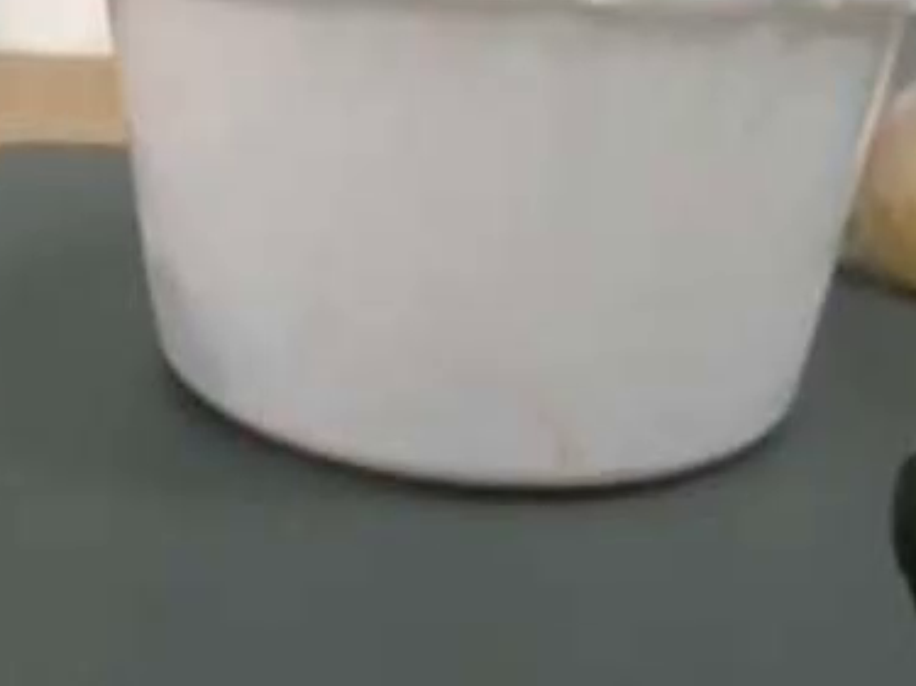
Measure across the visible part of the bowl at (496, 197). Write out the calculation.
True span: about 18.3 cm
Opposite edges: (132, 178), (849, 216)
Span in the image = sqrt((849 - 132)^2 + (216 - 178)^2) = 718 px
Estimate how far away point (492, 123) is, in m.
0.250
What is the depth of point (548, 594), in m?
0.271
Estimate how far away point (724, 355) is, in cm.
29.7
